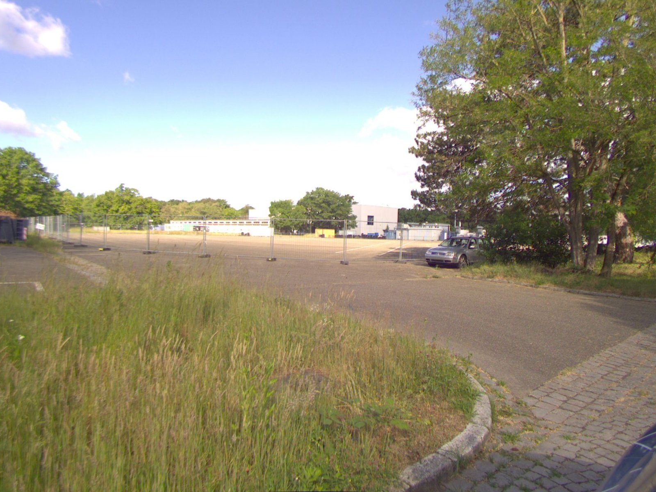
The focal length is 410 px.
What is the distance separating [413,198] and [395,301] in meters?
15.3

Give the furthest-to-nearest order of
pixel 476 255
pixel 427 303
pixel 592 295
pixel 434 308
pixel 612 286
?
pixel 476 255
pixel 612 286
pixel 592 295
pixel 427 303
pixel 434 308

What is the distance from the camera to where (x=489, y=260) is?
16.7 m

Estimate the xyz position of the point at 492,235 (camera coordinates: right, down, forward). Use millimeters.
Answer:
(6672, -405, 16671)

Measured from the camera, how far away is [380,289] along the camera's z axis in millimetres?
10624

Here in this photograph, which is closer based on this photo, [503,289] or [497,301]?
[497,301]

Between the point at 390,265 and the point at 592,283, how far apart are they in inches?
318

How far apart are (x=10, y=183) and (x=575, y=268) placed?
75.1 meters

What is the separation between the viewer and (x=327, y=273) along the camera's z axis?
47.0 ft

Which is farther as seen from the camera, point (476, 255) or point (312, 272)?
point (476, 255)

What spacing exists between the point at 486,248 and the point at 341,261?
628 centimetres

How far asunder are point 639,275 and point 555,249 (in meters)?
2.78

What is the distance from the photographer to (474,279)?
14495mm

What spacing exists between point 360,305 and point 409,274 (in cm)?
738

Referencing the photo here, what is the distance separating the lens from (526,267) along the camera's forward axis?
1423 cm

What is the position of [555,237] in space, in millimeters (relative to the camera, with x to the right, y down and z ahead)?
(8793, -337, 15922)

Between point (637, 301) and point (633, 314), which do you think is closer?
point (633, 314)

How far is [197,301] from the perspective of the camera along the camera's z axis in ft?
15.9

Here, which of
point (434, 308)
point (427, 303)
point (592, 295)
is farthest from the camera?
point (592, 295)

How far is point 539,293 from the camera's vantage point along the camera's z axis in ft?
36.6

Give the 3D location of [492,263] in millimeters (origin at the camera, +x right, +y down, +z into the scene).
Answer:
(6639, 662, 16556)

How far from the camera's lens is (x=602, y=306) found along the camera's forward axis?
945 centimetres

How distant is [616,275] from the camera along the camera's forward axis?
1509 centimetres
